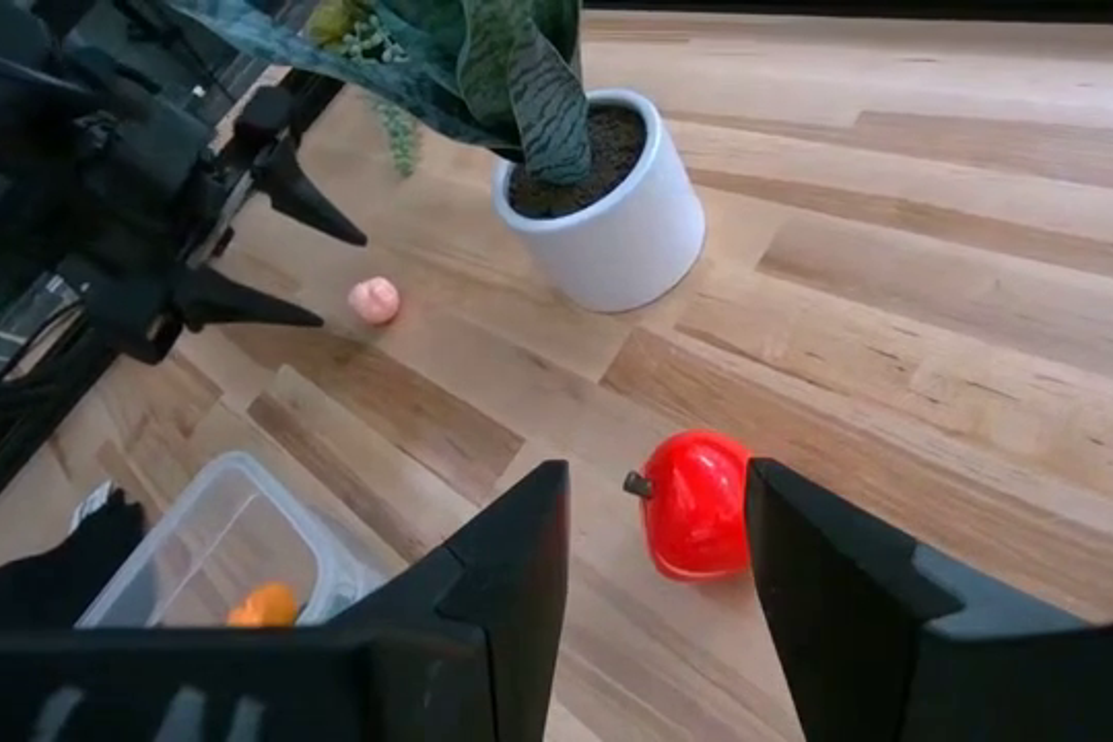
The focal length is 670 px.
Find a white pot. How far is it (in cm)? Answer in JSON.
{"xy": [615, 250], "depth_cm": 33.1}
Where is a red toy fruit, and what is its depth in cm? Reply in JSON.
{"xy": [687, 487], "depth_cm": 24.9}
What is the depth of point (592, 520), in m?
0.320
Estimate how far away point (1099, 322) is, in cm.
26.5
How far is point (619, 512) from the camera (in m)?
0.317
